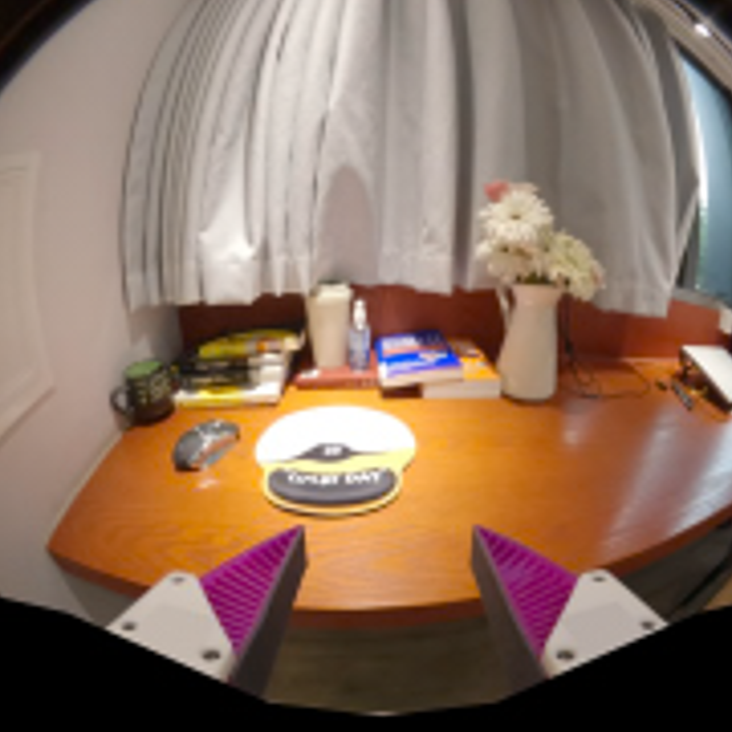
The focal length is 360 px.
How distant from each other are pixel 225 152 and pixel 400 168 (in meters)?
0.349

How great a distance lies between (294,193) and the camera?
0.542 meters

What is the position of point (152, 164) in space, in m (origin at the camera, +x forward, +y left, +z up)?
(0.513, 0.423, 0.405)

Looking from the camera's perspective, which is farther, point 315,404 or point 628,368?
point 628,368

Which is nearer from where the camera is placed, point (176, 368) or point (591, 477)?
point (591, 477)

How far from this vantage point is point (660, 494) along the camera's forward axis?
0.350 metres

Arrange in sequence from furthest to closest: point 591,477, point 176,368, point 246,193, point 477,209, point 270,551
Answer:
point 176,368 > point 477,209 > point 246,193 > point 591,477 > point 270,551

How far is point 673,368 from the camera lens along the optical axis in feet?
2.549

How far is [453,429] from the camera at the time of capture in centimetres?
54.7

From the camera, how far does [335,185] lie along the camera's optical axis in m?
0.561

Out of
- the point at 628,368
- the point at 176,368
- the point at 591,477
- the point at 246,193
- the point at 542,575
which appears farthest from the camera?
the point at 628,368

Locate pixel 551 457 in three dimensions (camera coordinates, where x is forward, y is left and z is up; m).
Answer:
(0.461, -0.272, -0.131)

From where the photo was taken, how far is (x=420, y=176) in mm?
585

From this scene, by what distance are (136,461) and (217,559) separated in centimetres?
26.4

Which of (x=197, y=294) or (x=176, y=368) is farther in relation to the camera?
(x=176, y=368)

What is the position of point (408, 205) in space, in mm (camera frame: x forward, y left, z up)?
(673, -83, 330)

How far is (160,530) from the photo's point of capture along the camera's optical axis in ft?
1.127

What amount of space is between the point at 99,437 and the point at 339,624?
494 millimetres

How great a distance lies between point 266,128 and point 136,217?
296 mm

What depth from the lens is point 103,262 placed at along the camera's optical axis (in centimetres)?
47.8

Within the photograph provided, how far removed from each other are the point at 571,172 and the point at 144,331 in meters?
0.998

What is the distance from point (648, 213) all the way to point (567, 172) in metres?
0.230

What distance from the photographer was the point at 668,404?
0.583 m
